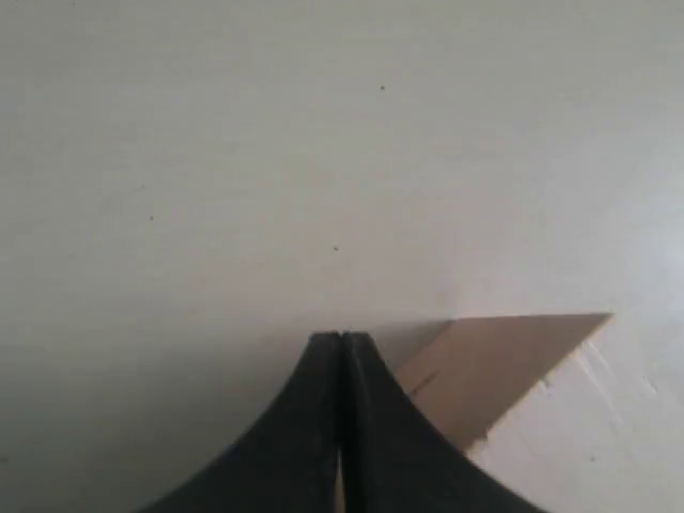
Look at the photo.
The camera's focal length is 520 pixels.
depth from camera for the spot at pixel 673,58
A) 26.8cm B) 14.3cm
A
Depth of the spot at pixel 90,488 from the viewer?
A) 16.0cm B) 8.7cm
A
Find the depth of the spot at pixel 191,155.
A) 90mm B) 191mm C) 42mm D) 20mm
B
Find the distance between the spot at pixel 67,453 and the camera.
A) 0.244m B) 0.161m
B
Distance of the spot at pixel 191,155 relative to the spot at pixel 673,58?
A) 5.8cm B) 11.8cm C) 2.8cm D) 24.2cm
D
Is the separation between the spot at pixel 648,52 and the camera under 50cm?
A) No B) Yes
B
